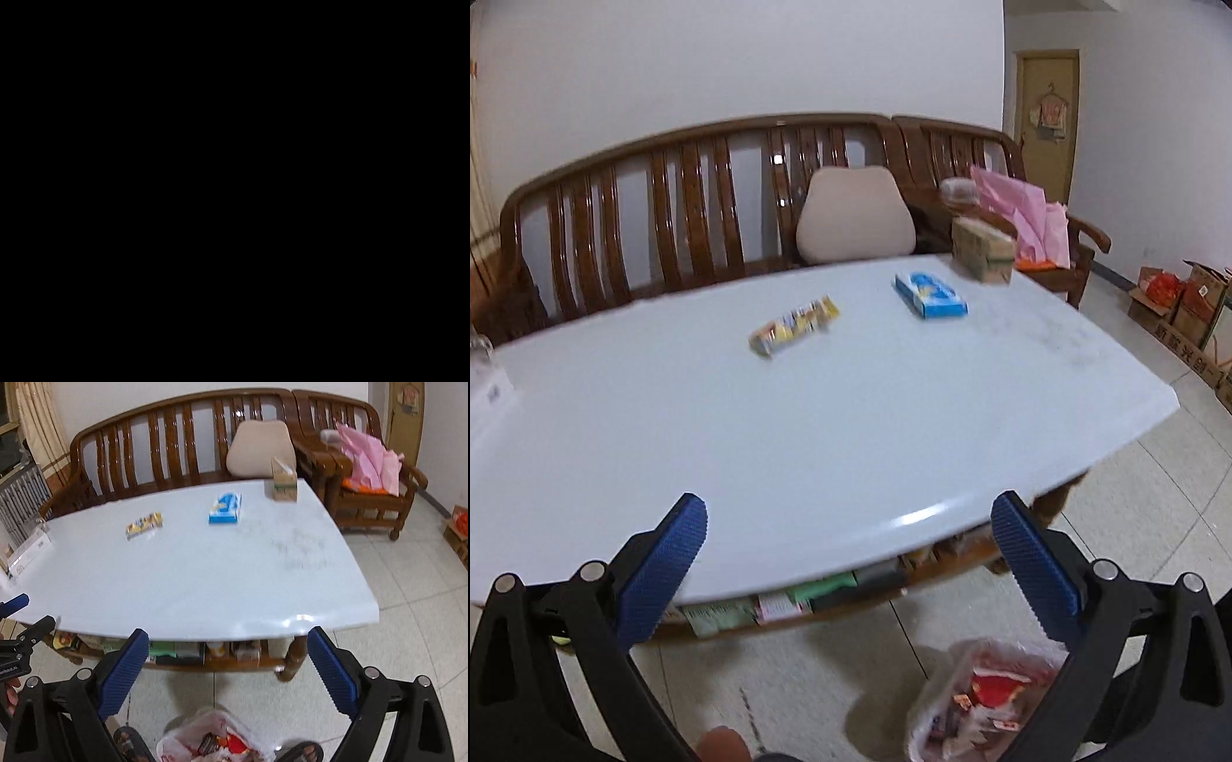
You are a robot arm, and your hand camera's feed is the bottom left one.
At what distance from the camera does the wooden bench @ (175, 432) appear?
1.158 m
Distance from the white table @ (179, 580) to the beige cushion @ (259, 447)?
1.057 m
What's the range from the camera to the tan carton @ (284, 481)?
0.439 m
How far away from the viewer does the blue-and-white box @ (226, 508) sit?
0.444 m
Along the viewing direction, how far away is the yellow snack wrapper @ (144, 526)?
0.448 m
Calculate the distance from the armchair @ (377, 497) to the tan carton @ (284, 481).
0.827 m
